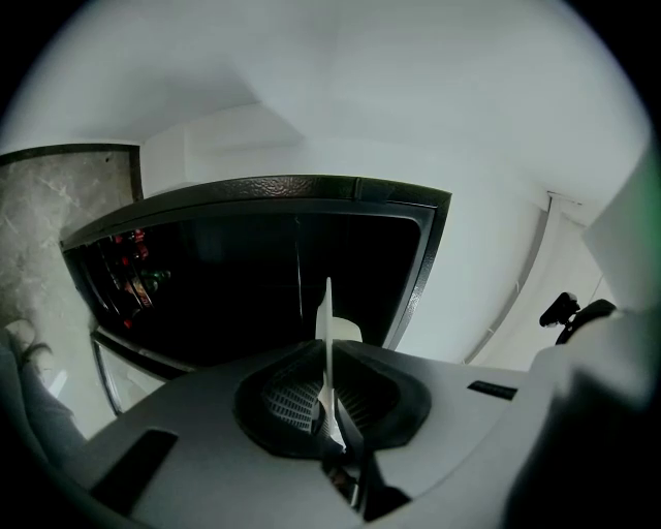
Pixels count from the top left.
i need the depth for point (264, 132)
Measure in m.
Around 0.400 m.
Quick one: how much further out is point (234, 169) than point (218, 186) (m)?
by 0.342 m
how far between point (284, 192) and point (363, 165)
Measure in m.
Roughly 0.479 m in a straight line.
At what distance from the camera does point (195, 173) appear (m)?
The depth is 0.430 m.
how far away is point (363, 165) from the camera in this shot
Measure in m.
Its depth is about 0.478 m.
